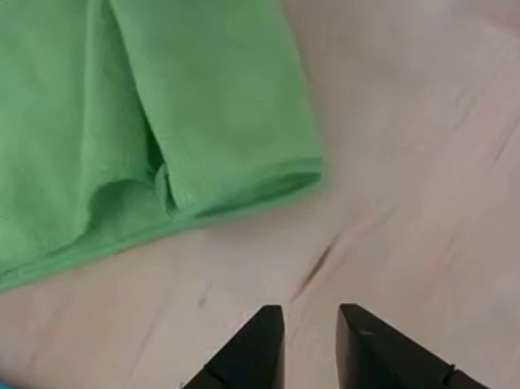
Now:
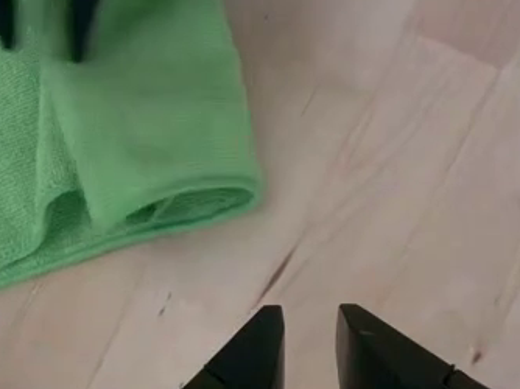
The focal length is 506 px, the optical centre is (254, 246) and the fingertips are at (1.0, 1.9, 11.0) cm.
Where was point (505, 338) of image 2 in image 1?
out of view
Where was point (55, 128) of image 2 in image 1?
[99, 117]
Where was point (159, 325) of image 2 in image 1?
[200, 315]
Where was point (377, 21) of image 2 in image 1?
[427, 0]
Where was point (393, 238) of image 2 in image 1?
[439, 228]
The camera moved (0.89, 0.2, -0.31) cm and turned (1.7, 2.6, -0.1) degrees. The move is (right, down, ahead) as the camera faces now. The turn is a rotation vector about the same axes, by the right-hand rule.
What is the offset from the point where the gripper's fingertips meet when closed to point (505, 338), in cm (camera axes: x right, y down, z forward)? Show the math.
In image 1: out of view, so can't triangulate
Depth by eye ≈ 20.8 cm
Right of the camera = (x - centre x) · depth / focal length = (505 - 254) · 20.8 / 506 = 10.3 cm
Down from the camera = (y - centre y) · depth / focal length = (338 - 246) · 20.8 / 506 = 3.8 cm
From the fingertips = (right, down, depth) - fingertips = (10.3, 3.8, 20.8) - (1.0, 1.9, 11.0) = (9.3, 1.9, 9.8) cm
Is that point where the fingertips would close? no
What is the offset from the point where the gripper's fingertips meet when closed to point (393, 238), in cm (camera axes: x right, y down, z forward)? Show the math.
In image 1: (439, 228)
Lens distortion: small, but the shift is too small to rely on once the turn is undone
Depth by eye ≈ 21.9 cm
Right of the camera = (x - centre x) · depth / focal length = (393 - 254) · 21.9 / 506 = 6.0 cm
Down from the camera = (y - centre y) · depth / focal length = (238 - 246) · 21.9 / 506 = -0.3 cm
From the fingertips = (right, down, depth) - fingertips = (6.0, -0.3, 21.9) - (1.0, 1.9, 11.0) = (5.0, -2.2, 10.9) cm
Is that point where the fingertips would close? no
